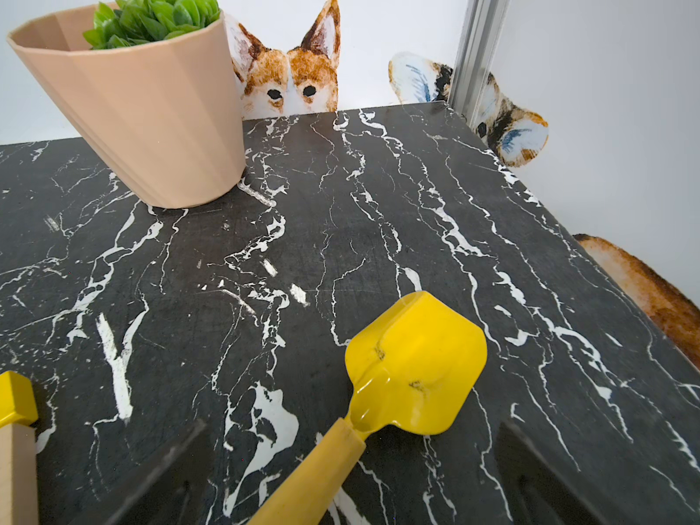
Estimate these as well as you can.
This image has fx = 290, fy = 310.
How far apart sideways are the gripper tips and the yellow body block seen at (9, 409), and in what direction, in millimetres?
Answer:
Left by 179 millimetres
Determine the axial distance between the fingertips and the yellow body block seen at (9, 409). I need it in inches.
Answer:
1.6 inches
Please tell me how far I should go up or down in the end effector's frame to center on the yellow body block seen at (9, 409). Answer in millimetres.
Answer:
Down by 42 millimetres
